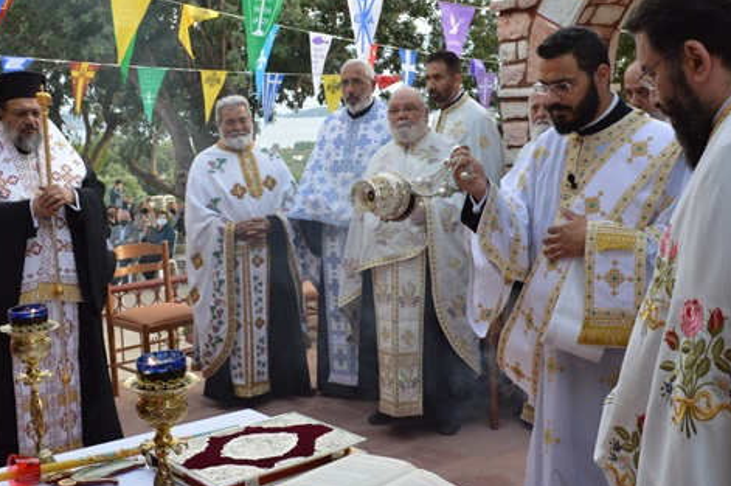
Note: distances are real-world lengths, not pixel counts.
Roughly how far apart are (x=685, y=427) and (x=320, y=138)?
4.68 m

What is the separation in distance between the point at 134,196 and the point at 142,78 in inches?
707

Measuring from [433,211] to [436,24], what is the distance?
36.7 feet

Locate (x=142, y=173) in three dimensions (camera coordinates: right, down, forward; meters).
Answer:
(-4.52, -1.41, 18.62)

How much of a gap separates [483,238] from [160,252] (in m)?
4.09

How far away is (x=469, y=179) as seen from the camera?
3.08 m

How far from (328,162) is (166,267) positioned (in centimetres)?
148

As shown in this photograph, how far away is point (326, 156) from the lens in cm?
591

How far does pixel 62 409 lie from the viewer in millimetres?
4624

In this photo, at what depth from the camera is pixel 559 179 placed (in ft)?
10.4

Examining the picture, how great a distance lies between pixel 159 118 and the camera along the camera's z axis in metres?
17.5

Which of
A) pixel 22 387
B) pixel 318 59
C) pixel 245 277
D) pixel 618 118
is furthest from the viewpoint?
pixel 318 59

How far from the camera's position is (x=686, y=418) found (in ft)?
5.03

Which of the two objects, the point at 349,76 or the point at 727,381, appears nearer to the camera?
the point at 727,381

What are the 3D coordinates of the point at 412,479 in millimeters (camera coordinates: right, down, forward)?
(116, 586, 2332)

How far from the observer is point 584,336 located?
2.82 meters

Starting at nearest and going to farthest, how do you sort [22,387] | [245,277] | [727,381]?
[727,381], [22,387], [245,277]

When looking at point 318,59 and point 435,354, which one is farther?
point 318,59

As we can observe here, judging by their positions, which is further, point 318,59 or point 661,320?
point 318,59

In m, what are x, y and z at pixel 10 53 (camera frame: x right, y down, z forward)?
(-5.60, -2.98, 14.41)

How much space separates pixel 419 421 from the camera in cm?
534

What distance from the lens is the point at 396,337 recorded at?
5.18 metres

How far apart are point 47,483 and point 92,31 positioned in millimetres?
13228
